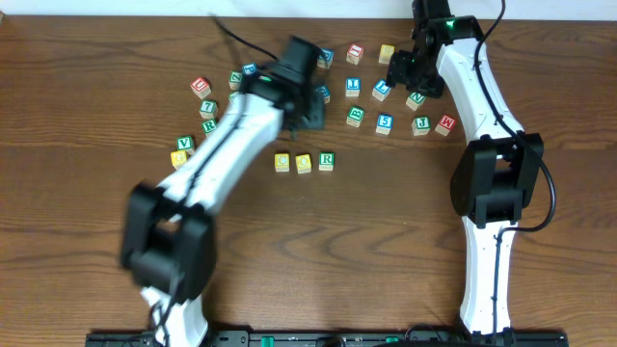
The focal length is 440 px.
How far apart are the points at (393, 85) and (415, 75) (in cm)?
6.3
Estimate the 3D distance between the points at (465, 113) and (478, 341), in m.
0.350
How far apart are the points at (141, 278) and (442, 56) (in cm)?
51.6
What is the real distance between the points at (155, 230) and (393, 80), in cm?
53.7
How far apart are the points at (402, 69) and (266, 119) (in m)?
0.398
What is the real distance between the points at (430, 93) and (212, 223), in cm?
55.9
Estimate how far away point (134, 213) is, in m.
0.454
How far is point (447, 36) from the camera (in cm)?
65.6
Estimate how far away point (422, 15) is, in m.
0.754
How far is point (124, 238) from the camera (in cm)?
47.2
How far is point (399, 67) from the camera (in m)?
0.844
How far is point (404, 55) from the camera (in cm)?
84.8
